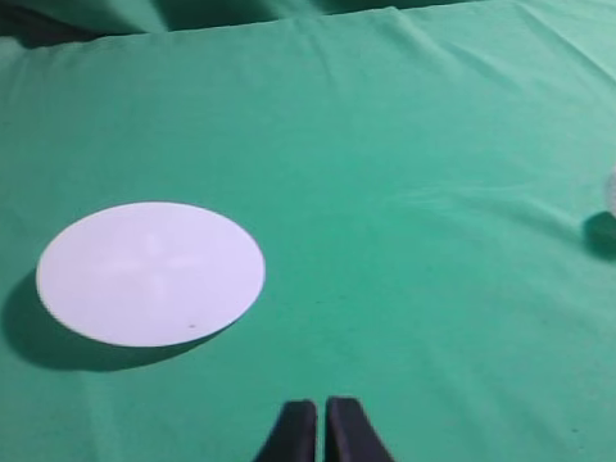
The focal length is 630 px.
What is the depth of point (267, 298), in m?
0.33
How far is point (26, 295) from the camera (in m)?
0.34
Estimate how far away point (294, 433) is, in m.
0.10
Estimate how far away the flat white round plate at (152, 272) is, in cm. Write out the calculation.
Actual size ≈ 11.9 cm
Edge pixels: (36, 274), (265, 274)
Size in pixels = 265 - 36 = 229 px
Depth = focal length · actual size / size in pixels = 630 · 11.9 / 229 = 32.7 cm
